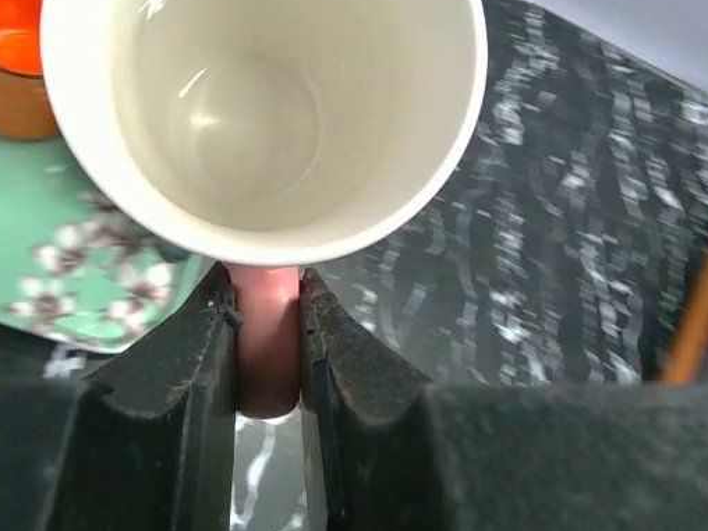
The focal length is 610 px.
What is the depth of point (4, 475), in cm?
3.0
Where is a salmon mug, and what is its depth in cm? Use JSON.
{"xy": [265, 21], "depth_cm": 14.9}
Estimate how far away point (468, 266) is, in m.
0.494
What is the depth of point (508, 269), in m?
0.510
